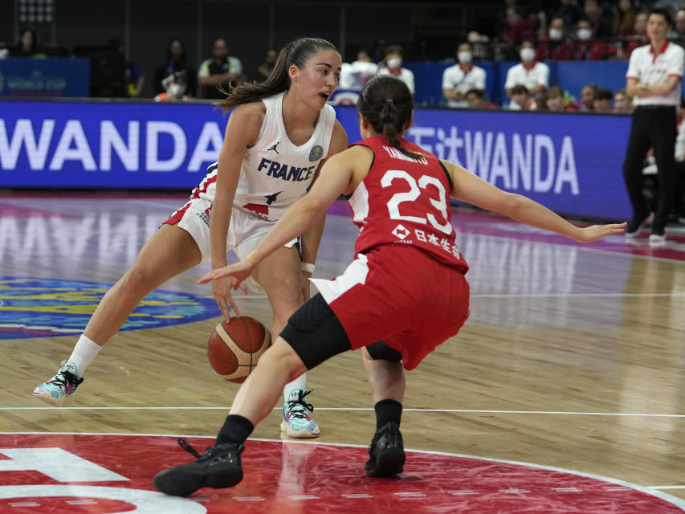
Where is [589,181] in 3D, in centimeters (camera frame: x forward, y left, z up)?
(1646, -302, 93)

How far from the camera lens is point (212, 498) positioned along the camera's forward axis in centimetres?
457

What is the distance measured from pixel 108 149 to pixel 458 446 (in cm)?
1437

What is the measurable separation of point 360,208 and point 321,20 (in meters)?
27.6

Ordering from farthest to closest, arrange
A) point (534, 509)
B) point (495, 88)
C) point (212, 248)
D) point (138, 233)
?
point (495, 88)
point (138, 233)
point (212, 248)
point (534, 509)

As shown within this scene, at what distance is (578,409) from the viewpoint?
6.43 m

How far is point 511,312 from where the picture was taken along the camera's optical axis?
9703 mm

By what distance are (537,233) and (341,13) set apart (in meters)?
17.3

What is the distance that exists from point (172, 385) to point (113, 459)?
1704 millimetres

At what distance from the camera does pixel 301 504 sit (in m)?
4.51

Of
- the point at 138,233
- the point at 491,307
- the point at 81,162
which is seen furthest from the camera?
the point at 81,162

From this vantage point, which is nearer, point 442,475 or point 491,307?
point 442,475

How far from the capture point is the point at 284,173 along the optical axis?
19.4 ft

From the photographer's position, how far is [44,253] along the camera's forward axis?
12.6m

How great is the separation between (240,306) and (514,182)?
26.7 feet

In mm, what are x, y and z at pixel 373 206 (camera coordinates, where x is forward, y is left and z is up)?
(4821, -112, 180)

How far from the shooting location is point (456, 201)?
19558mm

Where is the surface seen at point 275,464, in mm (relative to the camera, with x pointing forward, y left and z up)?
(5112, 253, -788)

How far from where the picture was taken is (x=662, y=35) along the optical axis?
14412mm

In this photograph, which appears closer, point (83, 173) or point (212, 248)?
point (212, 248)

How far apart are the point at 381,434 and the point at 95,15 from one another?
26.7 metres

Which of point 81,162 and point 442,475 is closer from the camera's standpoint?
point 442,475

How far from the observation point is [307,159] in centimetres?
591
